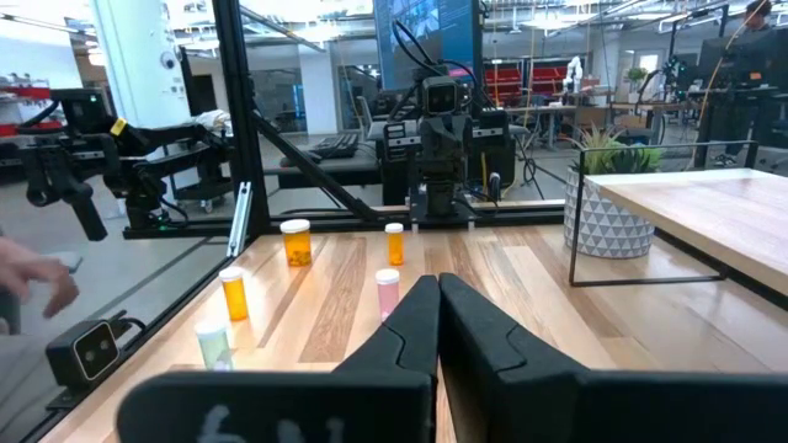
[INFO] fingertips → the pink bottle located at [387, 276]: 34.1 centimeters
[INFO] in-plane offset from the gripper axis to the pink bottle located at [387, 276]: left 2.9 centimeters, then down 15.6 centimeters
